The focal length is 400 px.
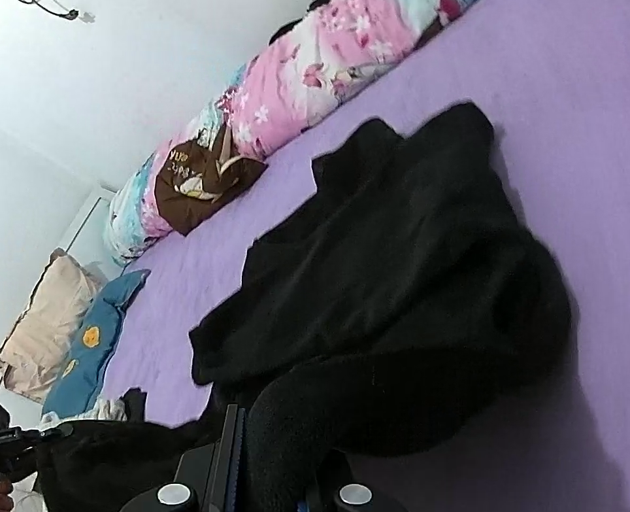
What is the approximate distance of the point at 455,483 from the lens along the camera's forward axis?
0.766ft

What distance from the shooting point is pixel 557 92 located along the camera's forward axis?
0.36 m

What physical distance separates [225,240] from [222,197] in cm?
21.4

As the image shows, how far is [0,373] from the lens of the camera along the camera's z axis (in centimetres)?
123.7

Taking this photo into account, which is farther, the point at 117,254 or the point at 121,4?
the point at 117,254

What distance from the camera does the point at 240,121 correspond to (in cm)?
106.8

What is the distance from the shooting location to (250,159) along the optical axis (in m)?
1.02

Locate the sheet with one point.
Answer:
[595,113]

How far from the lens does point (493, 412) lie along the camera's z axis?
24.6 cm

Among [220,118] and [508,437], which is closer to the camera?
[508,437]

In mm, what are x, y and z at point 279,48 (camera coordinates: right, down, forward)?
(-82, -604, 1066)

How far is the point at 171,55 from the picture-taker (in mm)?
1322

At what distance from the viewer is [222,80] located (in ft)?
4.54

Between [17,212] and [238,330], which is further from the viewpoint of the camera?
[17,212]

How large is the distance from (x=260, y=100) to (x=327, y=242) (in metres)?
0.65

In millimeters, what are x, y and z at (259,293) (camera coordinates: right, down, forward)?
(-76, 52, 555)

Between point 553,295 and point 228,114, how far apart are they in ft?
3.69

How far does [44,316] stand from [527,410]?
5.622 feet
